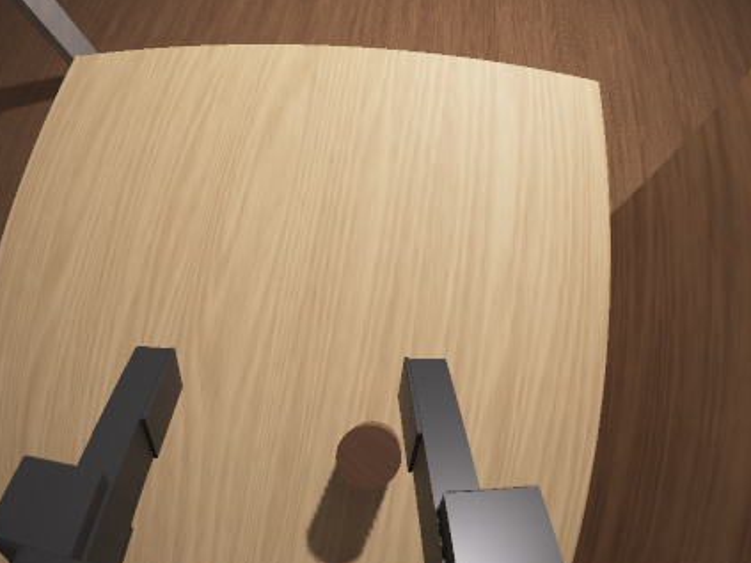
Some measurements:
What's the planar correction from the current tool axis to the cylinder near (370, 455)?
Answer: Right by 36 millimeters and down by 148 millimeters
State the distance between the gripper fingertips and the point at (412, 549).
Answer: About 256 millimeters
If the hand keeps moving straight where it points, how far until the fingertips are level with the cylinder near (370, 455)?
Answer: About 89 millimeters
What's the camera's distance to the point at (432, 304)?
Answer: About 348 millimeters
how far sideways is the point at (432, 304) from the tool tip
Answer: Right by 86 millimeters
